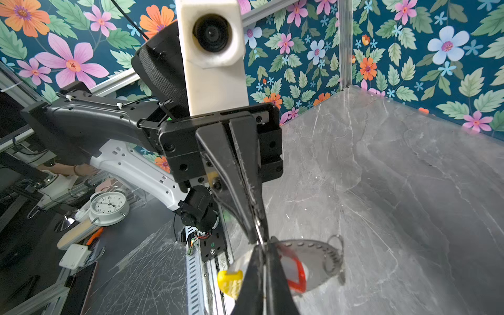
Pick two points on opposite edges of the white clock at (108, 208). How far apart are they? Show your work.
Physical span ~ 11.8 cm
Edge pixels: (105, 192), (111, 224)
Span in pixels = sqrt((111 - 105)**2 + (224 - 192)**2) = 33 px
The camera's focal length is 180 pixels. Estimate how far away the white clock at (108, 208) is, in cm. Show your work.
Distance from the camera = focal length * physical span / span in pixels = 180 * 11.8 / 33 = 64.4 cm
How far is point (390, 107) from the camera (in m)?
0.64
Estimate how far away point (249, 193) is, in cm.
10.2
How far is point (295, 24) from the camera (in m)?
0.66
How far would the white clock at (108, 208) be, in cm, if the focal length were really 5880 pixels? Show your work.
Distance from the camera = focal length * physical span / span in pixels = 5880 * 11.8 / 33 = 2102.5 cm
